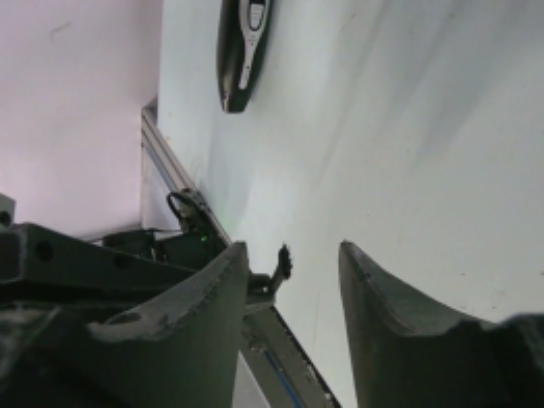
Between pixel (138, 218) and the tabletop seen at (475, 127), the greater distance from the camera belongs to pixel (138, 218).
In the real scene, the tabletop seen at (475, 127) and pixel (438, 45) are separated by 1.9 inches, point to point.
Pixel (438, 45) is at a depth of 7.3 inches.
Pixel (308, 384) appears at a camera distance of 13.7 inches.
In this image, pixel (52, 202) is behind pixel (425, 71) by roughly 19.4 inches.
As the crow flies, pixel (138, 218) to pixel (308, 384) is 22.8 inches.
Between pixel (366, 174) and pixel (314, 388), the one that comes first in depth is pixel (366, 174).
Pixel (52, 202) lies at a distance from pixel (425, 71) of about 27.3 inches.
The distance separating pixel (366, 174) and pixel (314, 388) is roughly 8.6 inches.
